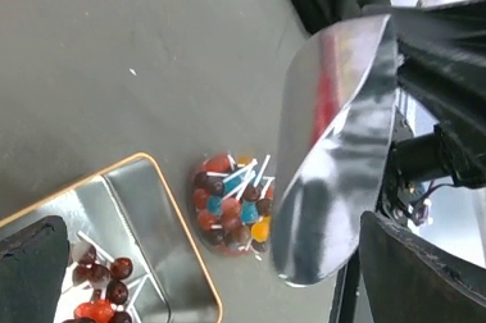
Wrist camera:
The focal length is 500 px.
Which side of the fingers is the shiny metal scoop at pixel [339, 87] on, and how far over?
Right by 37 millimetres
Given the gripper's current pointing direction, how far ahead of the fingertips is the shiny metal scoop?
~31 millimetres
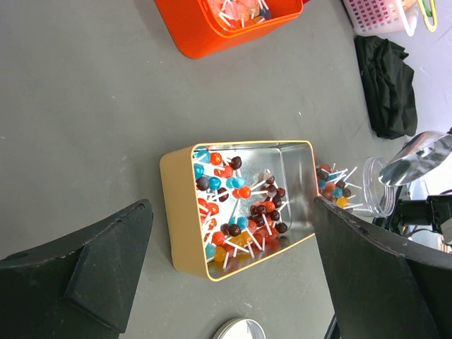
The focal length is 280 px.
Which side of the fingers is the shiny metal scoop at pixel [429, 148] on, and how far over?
Right by 271 millimetres
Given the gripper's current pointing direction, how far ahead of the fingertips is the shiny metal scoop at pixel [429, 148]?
~185 millimetres
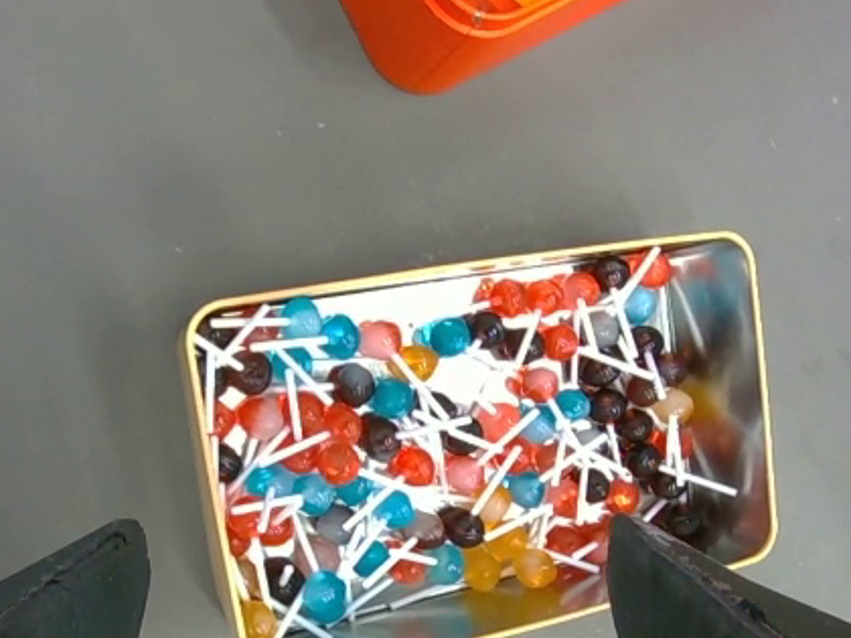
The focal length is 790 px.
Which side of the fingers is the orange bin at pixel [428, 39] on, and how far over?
Right by 15 millimetres
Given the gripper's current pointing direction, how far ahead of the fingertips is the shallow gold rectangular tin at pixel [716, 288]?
~141 millimetres
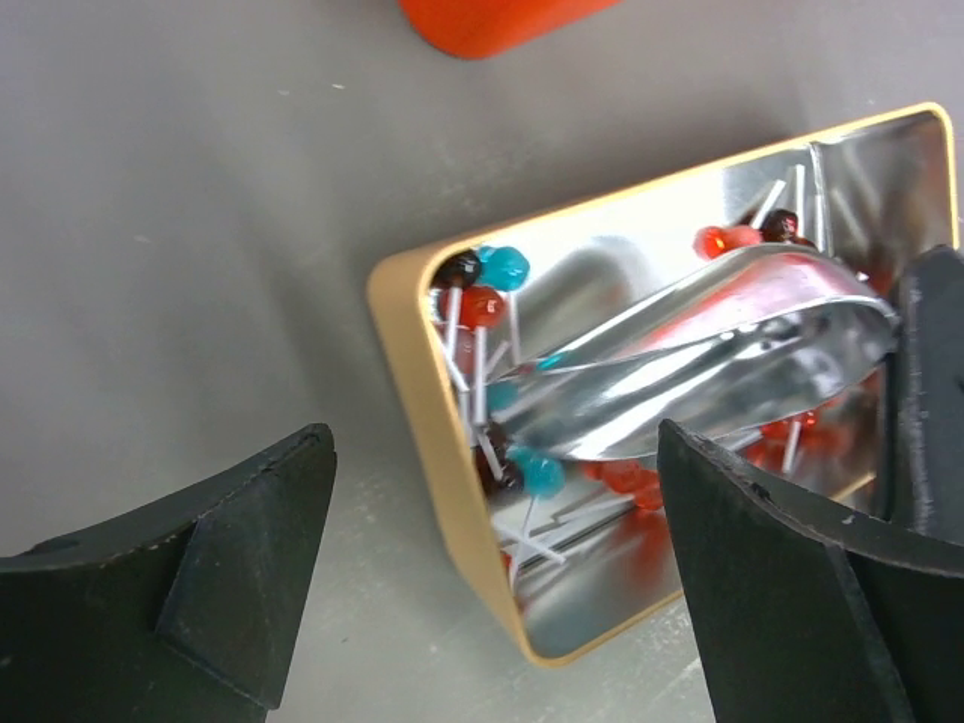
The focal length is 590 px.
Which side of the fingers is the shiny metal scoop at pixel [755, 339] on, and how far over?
Right by 70 millimetres
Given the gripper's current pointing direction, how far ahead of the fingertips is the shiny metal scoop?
~25 millimetres
